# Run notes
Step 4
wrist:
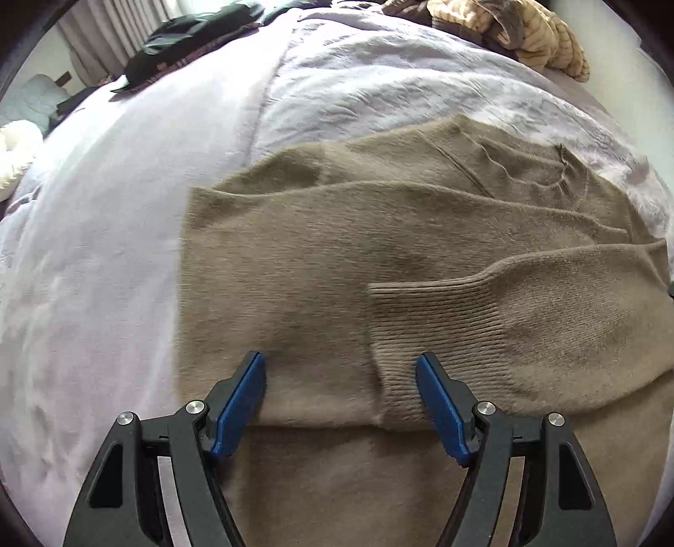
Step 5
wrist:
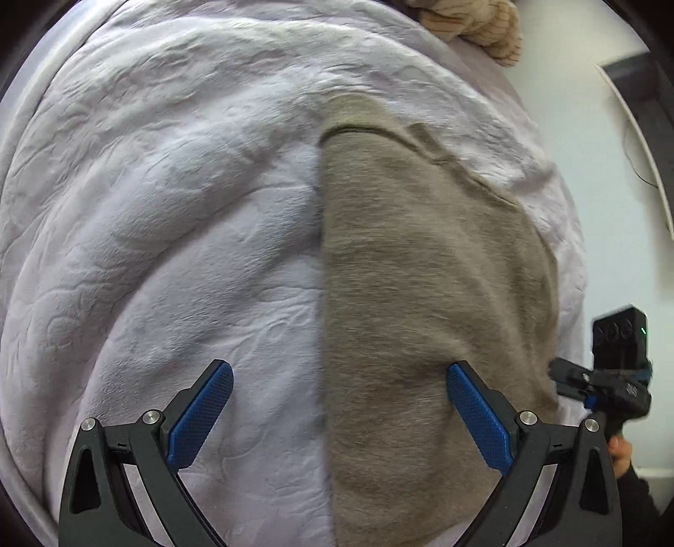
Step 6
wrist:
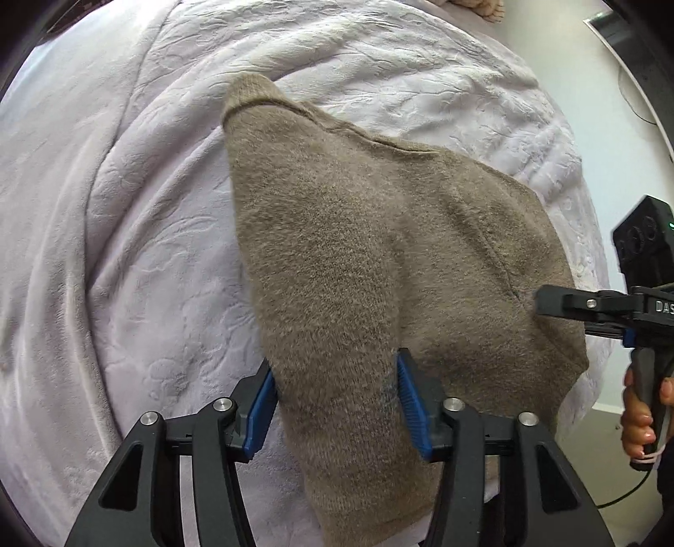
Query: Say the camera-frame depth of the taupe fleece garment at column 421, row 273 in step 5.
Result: 11.8 centimetres
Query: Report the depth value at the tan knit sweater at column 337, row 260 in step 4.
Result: 13.6 centimetres
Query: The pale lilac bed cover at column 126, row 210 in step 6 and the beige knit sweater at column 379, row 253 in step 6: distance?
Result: 18.2 centimetres
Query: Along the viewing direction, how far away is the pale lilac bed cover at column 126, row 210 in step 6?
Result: 14.2 centimetres
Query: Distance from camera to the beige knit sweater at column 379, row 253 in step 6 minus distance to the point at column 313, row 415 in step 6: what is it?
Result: 2.5 centimetres
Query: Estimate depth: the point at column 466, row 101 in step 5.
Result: 19.6 centimetres
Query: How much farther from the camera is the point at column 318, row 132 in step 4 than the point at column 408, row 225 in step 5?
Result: 7.5 centimetres
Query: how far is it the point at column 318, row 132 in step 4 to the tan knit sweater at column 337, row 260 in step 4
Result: 13.3 centimetres
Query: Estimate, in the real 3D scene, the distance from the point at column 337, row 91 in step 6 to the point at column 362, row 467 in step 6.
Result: 25.6 centimetres
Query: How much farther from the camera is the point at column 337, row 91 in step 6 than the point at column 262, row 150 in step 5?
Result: 4.6 centimetres
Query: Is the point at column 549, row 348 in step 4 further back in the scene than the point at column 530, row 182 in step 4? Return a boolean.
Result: False
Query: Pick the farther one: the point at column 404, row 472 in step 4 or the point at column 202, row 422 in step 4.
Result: The point at column 404, row 472 in step 4
